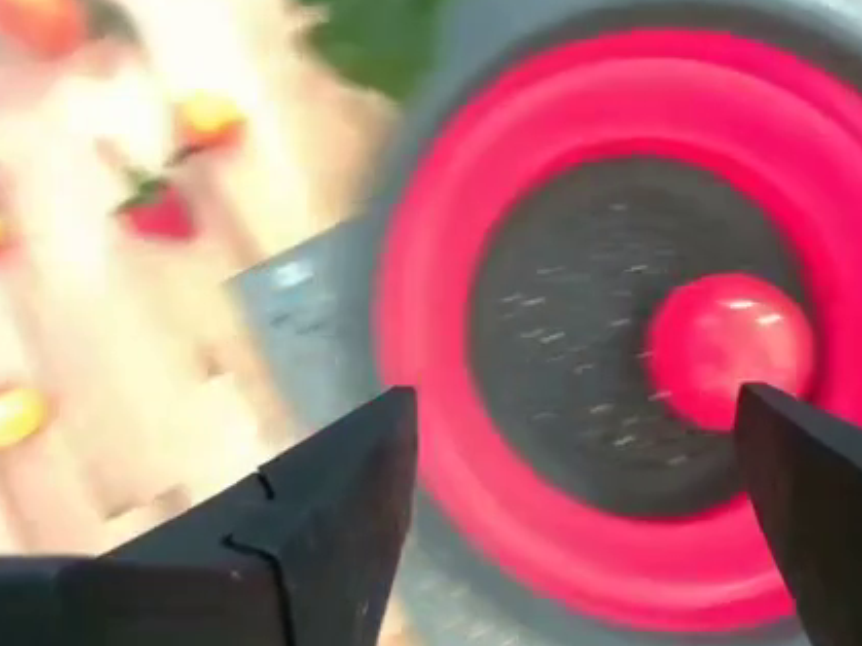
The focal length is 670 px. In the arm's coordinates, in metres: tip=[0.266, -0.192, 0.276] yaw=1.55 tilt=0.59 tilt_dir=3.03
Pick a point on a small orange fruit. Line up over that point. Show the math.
Small orange fruit: at (31, 3)
Where the gripper would land: (536, 445)
Error right in the picture ≈ -0.277 m
Error up in the picture ≈ 0.242 m
Picture right, in the arm's axes = (cos(yaw), sin(yaw)) = (cos(1.55), sin(1.55)) = (0.021, 1.000)
Picture up, in the arm's axes = (-sin(yaw), cos(yaw)) = (-1.000, 0.021)
Move = error right * picture right + error up * picture up = -0.277 * (0.021, 1.000) + 0.242 * (-1.000, 0.021) = (-0.248, -0.272) m
Goal = tip + move = (0.266, -0.192) + (-0.248, -0.272) = (0.018, -0.464) m
Distance to move = sqrt((-0.248)^2 + (-0.272)^2) = 0.368 m
Lined up already (within 0.02 m)? 0.368 >= 0.02, so no
